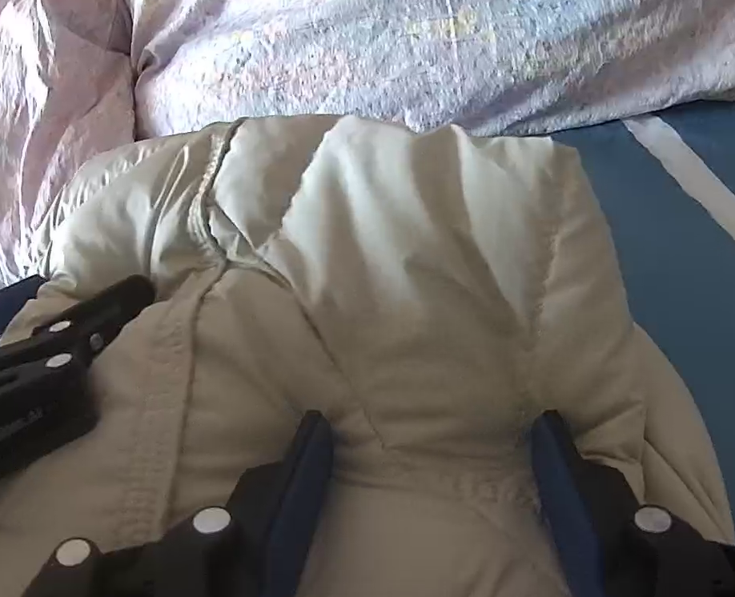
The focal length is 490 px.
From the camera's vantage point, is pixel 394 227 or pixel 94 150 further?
pixel 94 150

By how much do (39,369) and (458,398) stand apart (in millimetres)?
107

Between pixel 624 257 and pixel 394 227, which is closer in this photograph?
pixel 394 227

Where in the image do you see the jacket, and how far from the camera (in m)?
(439,270), 0.116 m

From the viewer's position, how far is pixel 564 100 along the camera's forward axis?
0.904 ft

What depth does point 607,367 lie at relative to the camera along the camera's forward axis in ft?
0.350

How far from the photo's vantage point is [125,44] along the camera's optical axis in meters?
0.383

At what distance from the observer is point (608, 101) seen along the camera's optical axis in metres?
0.273

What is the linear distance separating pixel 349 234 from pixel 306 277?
1.6 centimetres

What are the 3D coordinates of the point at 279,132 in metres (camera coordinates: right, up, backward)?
(-0.030, 0.055, -0.156)

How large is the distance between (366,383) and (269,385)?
0.083 feet

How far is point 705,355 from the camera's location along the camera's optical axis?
0.494ft

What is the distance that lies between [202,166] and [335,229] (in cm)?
6.6

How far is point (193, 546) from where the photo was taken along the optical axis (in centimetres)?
6.9

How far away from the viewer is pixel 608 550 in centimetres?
6.2

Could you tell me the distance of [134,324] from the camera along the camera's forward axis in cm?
13.9

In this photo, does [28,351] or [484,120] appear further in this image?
[484,120]

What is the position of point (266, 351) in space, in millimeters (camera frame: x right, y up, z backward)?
(-27, -14, -127)
